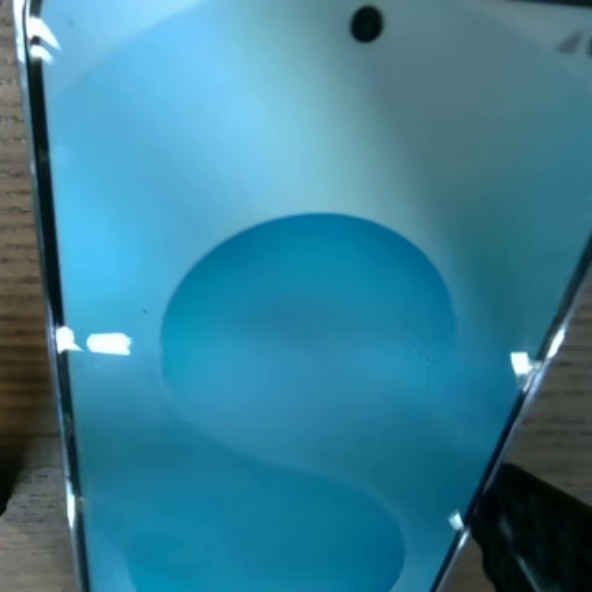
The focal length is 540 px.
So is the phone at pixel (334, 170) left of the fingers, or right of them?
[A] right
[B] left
[A] right
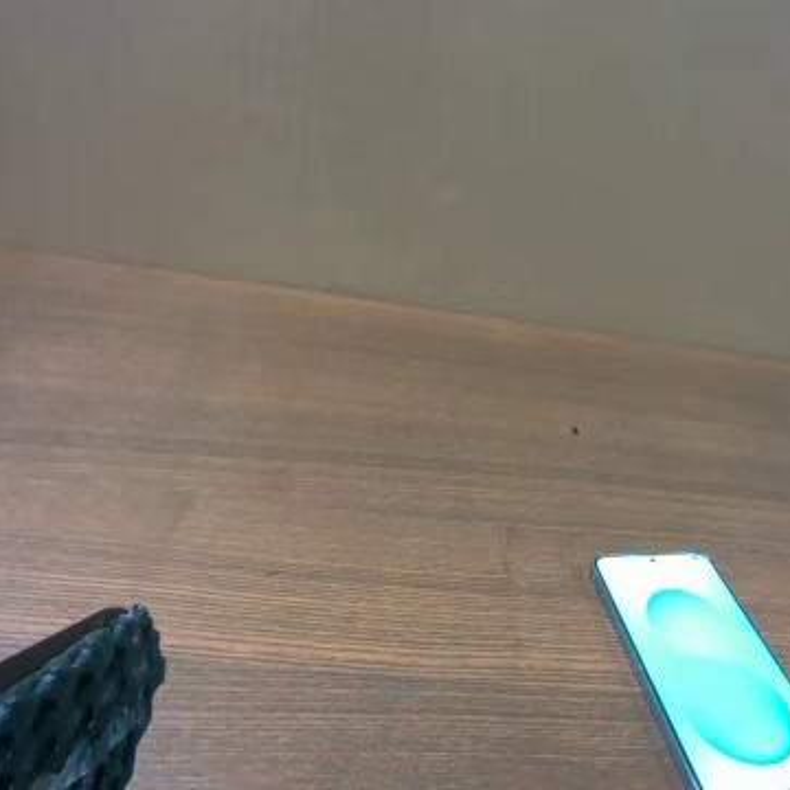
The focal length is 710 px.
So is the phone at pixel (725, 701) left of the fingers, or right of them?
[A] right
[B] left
[A] right
